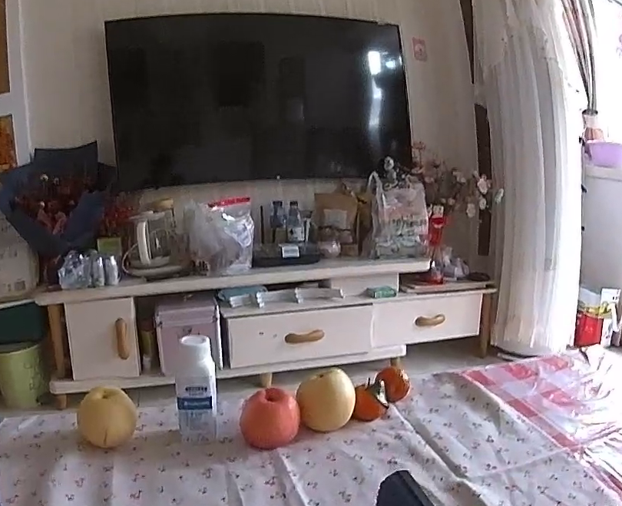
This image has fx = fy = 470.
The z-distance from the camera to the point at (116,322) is 145.9 centimeters.
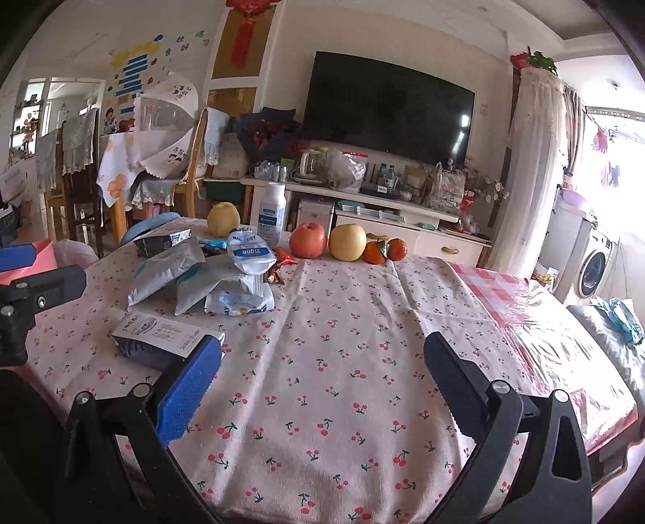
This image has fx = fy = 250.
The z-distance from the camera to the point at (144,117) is 92.4 centimeters.
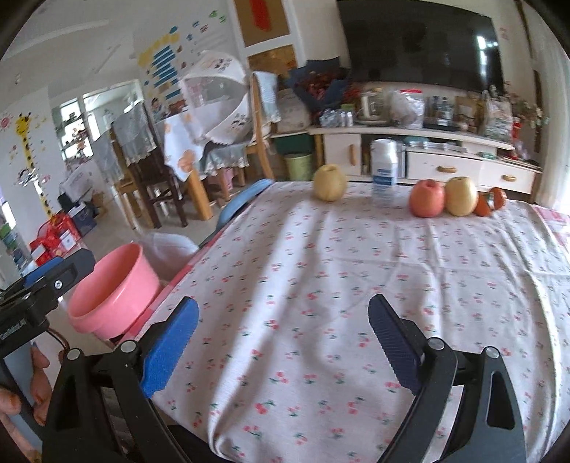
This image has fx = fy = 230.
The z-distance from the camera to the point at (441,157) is 109.9 centimeters.
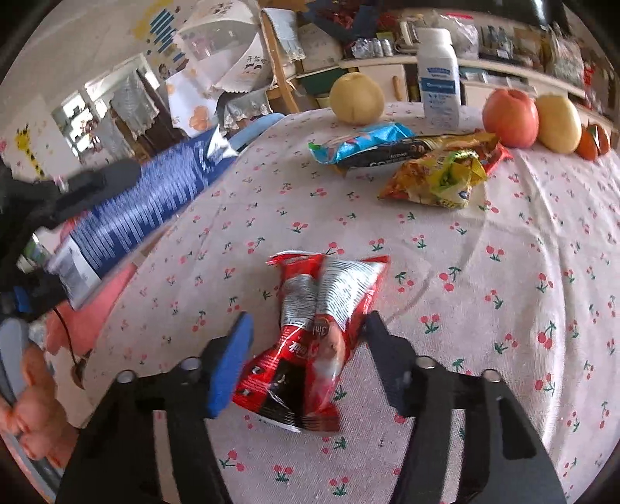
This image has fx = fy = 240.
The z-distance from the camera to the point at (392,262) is 14.6 centimeters.
